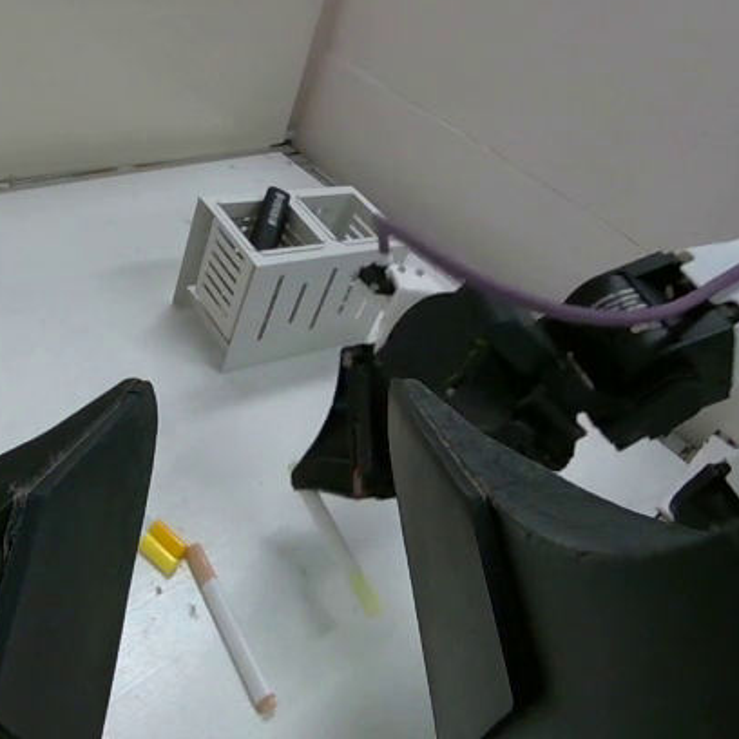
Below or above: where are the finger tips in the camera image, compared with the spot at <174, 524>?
above
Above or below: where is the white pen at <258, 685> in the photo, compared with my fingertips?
below
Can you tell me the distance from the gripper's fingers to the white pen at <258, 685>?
0.374 m
